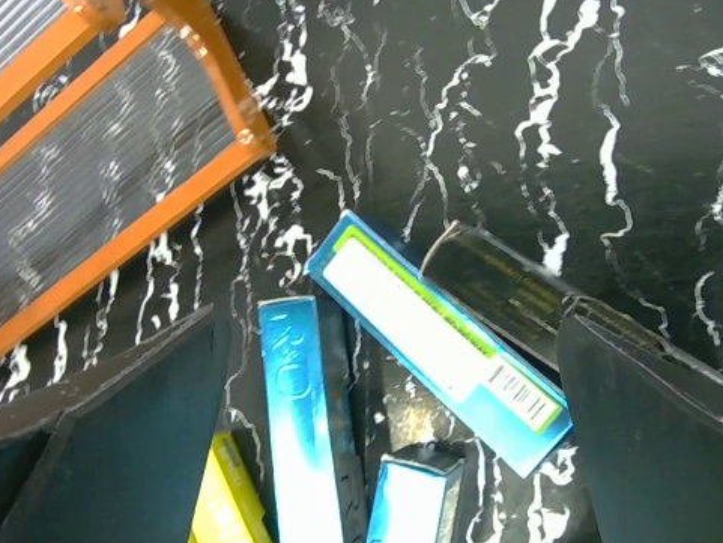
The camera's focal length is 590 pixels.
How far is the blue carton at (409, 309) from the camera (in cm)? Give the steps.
Real size ≈ 18.5 cm
Opposite edges: (329, 233), (553, 447)
Size in pixels = sqrt((553 - 329)^2 + (447 - 233)^2) = 310 px
Depth = focal length * real size / size in pixels = 590 * 18.5 / 310 = 35.2 cm
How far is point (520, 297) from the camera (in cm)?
32.0
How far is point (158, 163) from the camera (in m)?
0.507
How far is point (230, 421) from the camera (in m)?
0.436
